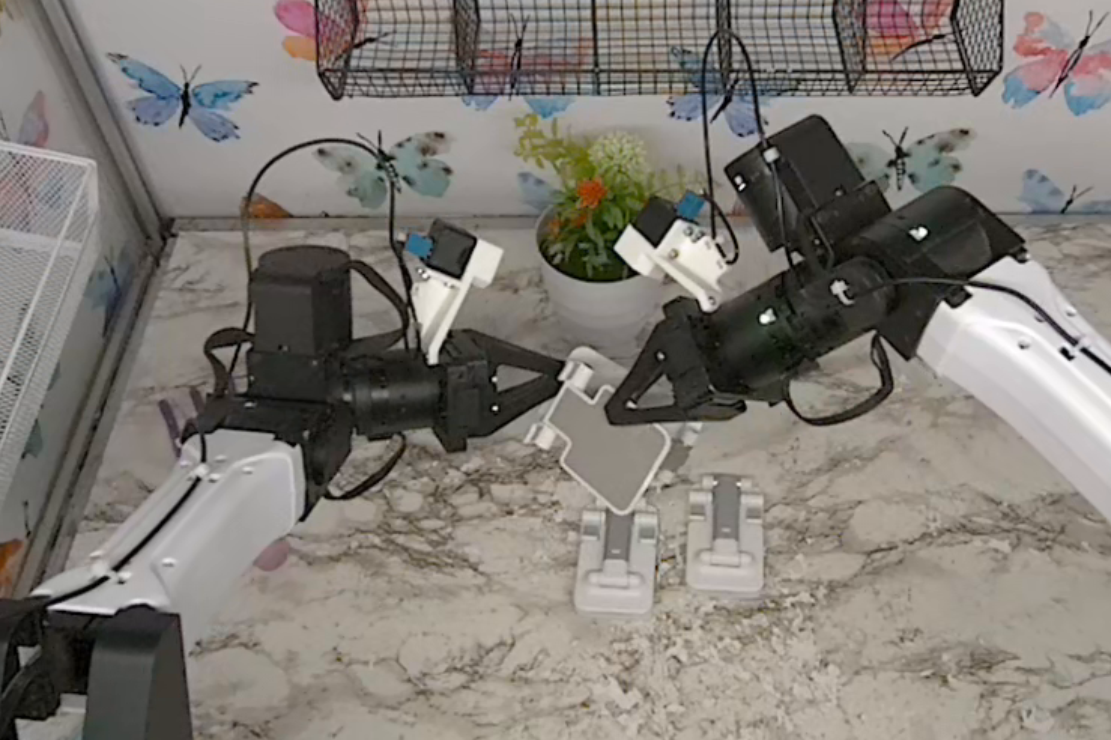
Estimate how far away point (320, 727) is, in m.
0.89
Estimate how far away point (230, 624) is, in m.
0.94
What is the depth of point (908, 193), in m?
1.26
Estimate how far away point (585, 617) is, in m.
0.94
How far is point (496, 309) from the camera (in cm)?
116.3
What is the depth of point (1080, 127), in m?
1.18
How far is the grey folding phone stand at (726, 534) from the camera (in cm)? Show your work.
Actual size: about 10.9 cm
Opposite edges: (726, 473), (726, 596)
Size in the image = 596 - 473 = 123 px
Focal length: about 1130 px
Distance = focal length * actual size / size in the image = 1130 * 10.9 / 123 = 100.1 cm
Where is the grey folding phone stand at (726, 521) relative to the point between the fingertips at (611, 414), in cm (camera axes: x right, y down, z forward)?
9.5, 10.9, 22.8
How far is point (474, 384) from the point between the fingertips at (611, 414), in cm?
9.3
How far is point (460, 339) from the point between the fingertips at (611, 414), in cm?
12.0
